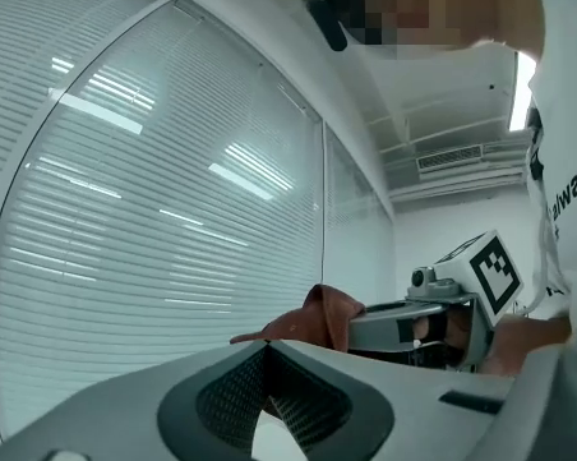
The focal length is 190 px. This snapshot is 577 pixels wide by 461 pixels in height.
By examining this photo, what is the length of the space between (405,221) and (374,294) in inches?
64.31

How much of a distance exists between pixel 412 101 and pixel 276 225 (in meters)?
2.329

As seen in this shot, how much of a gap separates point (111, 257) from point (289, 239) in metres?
0.587

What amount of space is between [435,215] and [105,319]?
3.350 meters

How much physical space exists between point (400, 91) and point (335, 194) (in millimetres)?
1711

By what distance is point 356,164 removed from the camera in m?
1.558

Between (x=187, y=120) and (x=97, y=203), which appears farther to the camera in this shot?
(x=187, y=120)

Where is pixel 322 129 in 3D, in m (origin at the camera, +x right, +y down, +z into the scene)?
(0.216, -0.636, 1.156)

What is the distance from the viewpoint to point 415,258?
2.419 metres

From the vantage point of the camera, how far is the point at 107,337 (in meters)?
0.261

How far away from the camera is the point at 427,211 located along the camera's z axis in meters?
2.544

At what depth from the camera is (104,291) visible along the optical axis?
278 mm

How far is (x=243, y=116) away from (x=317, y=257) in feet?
2.180

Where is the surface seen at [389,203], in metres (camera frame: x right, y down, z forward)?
(1.425, -0.394, 2.579)

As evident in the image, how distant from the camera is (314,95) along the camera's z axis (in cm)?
115.8

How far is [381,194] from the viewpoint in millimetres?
2154

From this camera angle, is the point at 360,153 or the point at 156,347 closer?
the point at 156,347

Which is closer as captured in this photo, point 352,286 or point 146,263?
point 146,263

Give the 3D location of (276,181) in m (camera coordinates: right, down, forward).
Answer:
(-0.046, -0.192, 0.753)

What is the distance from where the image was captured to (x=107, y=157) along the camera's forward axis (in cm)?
31.5

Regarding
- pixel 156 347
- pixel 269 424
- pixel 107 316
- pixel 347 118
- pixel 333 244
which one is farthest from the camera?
pixel 347 118

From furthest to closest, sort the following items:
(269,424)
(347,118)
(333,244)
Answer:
1. (347,118)
2. (333,244)
3. (269,424)

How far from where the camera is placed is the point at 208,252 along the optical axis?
0.493 meters
